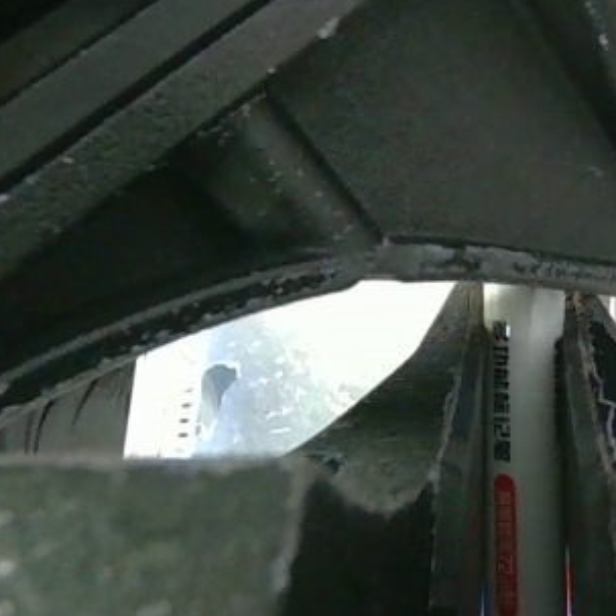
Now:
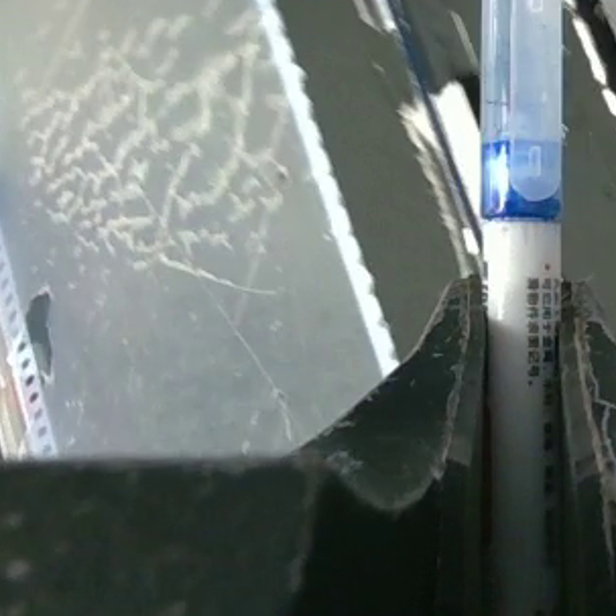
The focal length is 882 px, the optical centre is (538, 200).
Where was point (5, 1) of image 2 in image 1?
hidden
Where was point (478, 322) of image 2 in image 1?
on the gripper
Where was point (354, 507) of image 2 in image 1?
on the gripper
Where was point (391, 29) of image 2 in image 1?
out of view
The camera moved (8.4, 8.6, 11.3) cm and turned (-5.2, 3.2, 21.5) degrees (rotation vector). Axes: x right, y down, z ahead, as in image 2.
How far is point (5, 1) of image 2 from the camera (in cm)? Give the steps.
Same point in image 1: hidden, so can't triangulate
Estimated depth ≈ 49.9 cm
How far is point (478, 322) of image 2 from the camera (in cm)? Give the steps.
Same point in image 1: it moves with the camera, so can't triangulate
Estimated depth ≈ 11.9 cm
